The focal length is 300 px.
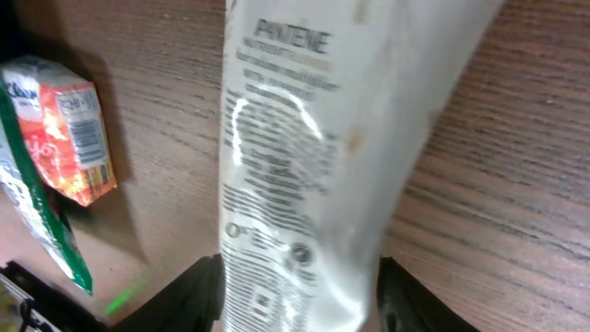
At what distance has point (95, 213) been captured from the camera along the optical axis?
0.768 ft

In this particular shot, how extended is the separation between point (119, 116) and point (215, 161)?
6.7 cm

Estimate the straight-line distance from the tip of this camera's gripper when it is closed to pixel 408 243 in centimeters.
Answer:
4.8

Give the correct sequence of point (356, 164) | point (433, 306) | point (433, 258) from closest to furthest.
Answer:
point (433, 306) → point (356, 164) → point (433, 258)

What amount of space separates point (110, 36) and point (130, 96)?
0.093 feet

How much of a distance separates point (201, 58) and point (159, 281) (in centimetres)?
19.0

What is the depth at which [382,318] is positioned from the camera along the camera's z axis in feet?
0.281

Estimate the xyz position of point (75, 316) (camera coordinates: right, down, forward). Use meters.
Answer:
(-0.289, 0.202, 0.394)

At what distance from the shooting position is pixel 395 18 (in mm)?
70

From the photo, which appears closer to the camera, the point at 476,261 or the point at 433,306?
the point at 433,306

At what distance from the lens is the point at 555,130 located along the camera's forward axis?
7.7 cm

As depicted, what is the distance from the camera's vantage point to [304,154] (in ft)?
0.277

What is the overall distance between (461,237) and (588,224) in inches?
1.27

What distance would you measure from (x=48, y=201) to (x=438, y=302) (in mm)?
220

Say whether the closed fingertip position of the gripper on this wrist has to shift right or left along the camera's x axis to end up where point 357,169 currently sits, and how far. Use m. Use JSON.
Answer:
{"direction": "right", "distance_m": 0.019}

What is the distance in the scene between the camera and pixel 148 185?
0.590ft

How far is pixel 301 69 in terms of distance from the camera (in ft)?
0.250

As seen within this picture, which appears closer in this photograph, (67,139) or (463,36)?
(463,36)

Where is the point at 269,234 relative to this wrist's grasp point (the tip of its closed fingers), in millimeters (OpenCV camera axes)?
(-7, -13, 1)

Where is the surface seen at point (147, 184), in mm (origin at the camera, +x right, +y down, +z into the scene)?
(-87, 12, 180)

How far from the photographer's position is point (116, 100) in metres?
0.158

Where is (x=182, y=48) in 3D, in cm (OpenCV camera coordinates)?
(-4.5, -4.8, 12.3)

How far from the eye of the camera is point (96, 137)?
0.554 ft

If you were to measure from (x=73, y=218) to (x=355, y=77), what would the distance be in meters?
0.288

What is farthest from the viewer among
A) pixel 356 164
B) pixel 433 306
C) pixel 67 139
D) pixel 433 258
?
pixel 67 139

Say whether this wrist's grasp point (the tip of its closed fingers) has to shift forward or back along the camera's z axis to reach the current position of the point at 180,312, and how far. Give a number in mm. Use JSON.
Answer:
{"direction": "back", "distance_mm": 31}
